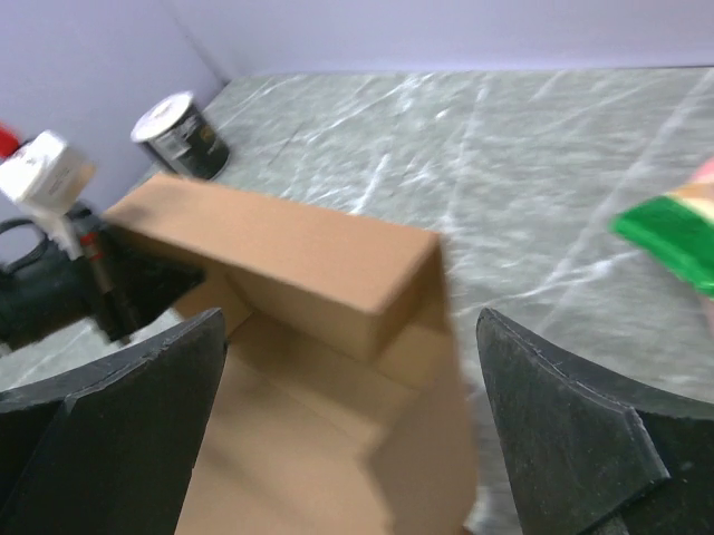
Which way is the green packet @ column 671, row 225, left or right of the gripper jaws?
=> right
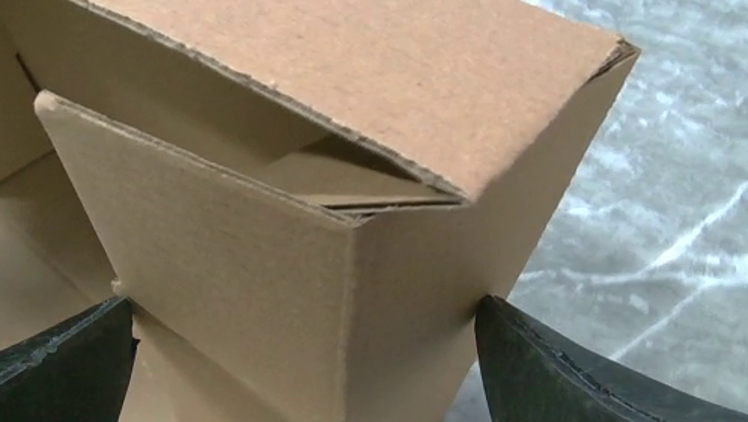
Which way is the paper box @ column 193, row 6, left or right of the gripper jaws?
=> left
